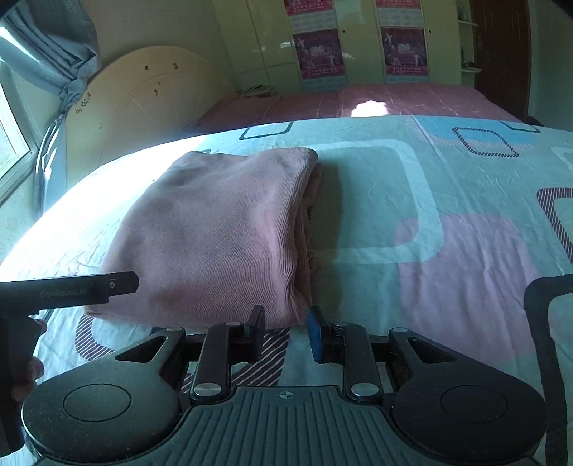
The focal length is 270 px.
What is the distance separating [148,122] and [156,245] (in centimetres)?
124.9

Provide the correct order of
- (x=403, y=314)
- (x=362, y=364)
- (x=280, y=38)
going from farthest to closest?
(x=280, y=38) > (x=403, y=314) > (x=362, y=364)

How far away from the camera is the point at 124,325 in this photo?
220mm

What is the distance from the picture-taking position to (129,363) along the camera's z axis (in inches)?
2.37

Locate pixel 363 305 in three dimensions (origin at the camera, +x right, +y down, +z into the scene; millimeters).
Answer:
(56, 42, 187)

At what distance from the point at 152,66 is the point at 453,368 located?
1.647 metres

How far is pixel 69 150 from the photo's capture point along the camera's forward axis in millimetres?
721

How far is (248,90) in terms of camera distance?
7.077 feet

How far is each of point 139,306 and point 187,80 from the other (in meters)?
1.730

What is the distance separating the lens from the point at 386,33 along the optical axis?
1.592 m

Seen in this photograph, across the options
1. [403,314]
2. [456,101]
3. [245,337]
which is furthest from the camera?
[456,101]

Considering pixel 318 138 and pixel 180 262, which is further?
pixel 318 138

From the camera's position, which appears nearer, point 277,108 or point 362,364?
point 362,364

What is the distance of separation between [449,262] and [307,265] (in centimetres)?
11.9

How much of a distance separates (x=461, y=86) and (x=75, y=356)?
7.223 feet

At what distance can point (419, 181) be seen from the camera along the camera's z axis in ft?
0.912

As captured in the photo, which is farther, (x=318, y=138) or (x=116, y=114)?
(x=116, y=114)

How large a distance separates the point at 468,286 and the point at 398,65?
2433 millimetres

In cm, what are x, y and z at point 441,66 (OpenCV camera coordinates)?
(137.8, -161.6, 167.1)

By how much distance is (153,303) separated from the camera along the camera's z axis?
208 mm

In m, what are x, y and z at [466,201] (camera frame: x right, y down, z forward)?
(0.192, -0.049, 0.237)

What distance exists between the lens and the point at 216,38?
1.731 m

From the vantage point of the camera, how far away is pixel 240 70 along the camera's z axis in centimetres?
208.9
